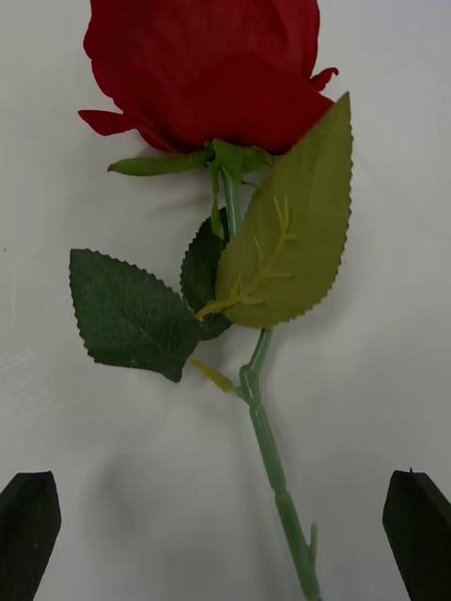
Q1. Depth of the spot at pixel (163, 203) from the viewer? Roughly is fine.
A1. 15 cm

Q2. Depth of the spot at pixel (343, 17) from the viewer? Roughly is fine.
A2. 19 cm

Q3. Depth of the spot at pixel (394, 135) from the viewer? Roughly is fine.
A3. 18 cm

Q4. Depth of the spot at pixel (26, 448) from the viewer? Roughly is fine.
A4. 13 cm

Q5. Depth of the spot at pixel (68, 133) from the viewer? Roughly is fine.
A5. 15 cm

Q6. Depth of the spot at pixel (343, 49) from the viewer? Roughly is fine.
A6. 19 cm

